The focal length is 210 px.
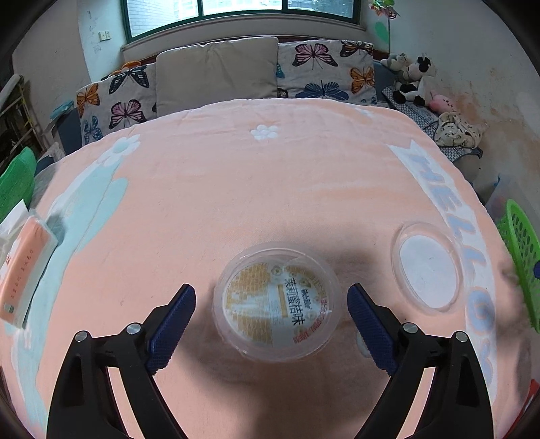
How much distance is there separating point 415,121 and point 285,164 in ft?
3.514

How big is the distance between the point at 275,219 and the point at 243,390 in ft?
0.447

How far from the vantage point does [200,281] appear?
147 mm

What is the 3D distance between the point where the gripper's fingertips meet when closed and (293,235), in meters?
0.053

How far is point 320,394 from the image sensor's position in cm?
9.9

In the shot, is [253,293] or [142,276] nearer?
[253,293]

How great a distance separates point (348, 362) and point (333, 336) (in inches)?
0.85

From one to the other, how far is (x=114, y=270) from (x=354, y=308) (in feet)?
0.644

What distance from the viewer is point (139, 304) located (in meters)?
0.134

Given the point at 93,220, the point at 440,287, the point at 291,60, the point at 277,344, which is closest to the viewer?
the point at 277,344

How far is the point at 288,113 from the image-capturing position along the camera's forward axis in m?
0.300

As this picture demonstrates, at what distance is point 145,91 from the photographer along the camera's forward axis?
693 mm

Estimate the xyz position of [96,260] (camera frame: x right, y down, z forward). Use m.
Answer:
(-0.177, 0.031, 0.157)

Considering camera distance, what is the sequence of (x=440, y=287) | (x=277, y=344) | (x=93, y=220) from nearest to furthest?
(x=277, y=344) → (x=440, y=287) → (x=93, y=220)

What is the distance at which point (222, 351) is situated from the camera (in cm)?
11.7

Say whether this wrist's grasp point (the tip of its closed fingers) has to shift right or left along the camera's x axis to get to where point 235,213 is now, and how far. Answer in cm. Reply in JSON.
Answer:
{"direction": "left", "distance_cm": 3.0}

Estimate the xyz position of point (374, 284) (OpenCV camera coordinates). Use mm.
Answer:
(81, 42, 142)

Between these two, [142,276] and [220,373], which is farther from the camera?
[142,276]

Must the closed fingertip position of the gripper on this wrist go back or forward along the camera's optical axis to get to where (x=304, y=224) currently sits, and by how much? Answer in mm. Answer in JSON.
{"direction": "forward", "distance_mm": 45}

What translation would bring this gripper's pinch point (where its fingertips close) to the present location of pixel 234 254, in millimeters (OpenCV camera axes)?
(-27, -16, 30)

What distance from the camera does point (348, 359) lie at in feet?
0.364

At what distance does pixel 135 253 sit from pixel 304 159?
0.671 feet

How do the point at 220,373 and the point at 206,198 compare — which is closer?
the point at 220,373

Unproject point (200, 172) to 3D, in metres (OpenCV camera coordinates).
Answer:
(-0.077, -0.064, 0.219)

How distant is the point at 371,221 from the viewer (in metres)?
0.176

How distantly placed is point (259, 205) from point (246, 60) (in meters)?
0.885

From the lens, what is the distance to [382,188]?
201mm
